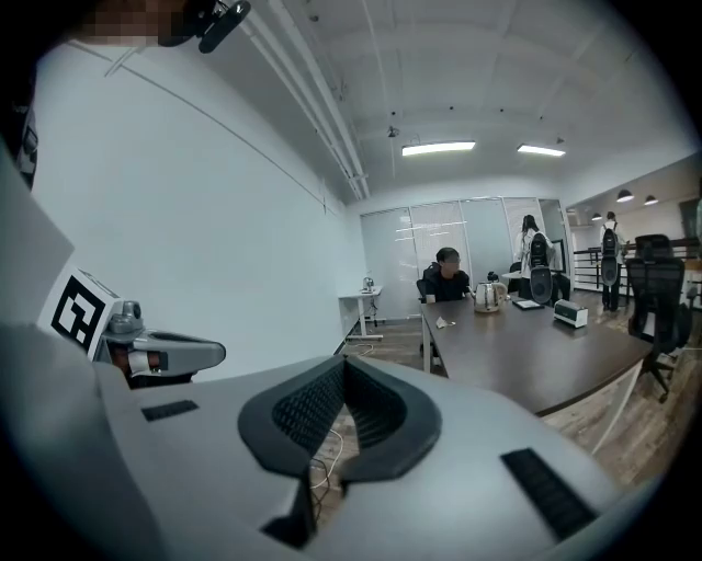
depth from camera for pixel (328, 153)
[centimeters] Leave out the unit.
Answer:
273.2
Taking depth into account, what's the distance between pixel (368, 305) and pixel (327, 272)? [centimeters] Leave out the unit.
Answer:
160.4
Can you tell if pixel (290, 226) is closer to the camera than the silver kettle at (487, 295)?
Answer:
no
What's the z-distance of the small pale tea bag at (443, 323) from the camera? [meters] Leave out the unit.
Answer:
0.776
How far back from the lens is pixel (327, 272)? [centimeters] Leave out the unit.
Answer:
223.0
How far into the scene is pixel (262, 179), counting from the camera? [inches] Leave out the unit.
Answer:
47.0
